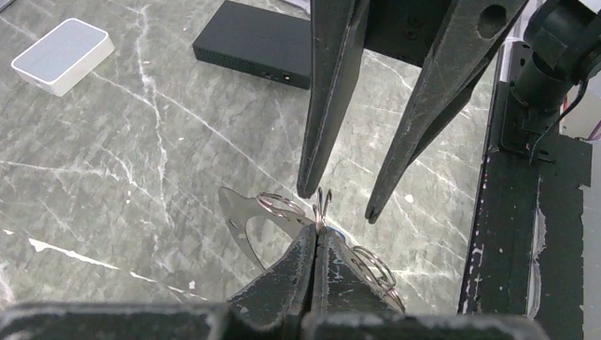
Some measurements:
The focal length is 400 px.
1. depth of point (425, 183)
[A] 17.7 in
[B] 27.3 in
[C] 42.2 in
A
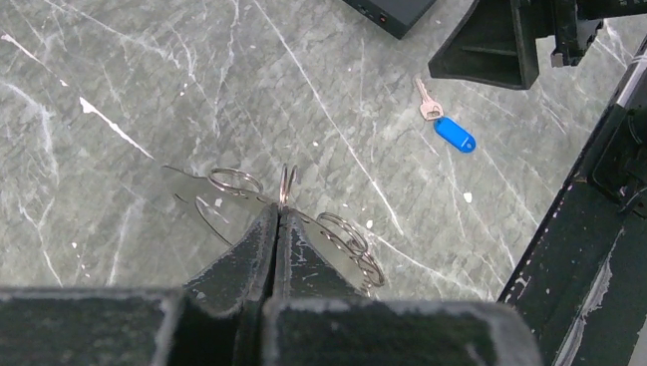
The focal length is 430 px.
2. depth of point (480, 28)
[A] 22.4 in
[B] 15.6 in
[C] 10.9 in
C
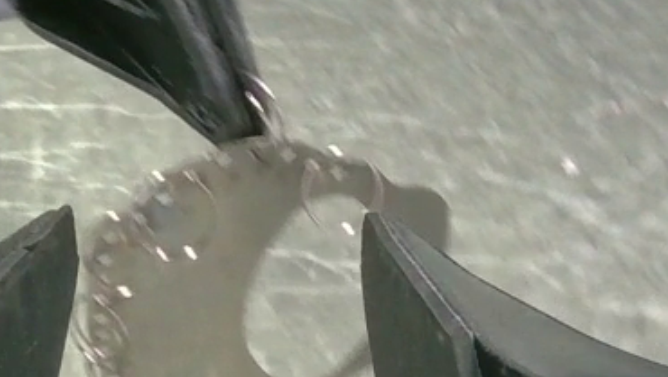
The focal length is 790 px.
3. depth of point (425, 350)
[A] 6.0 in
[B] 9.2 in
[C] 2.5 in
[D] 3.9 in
D
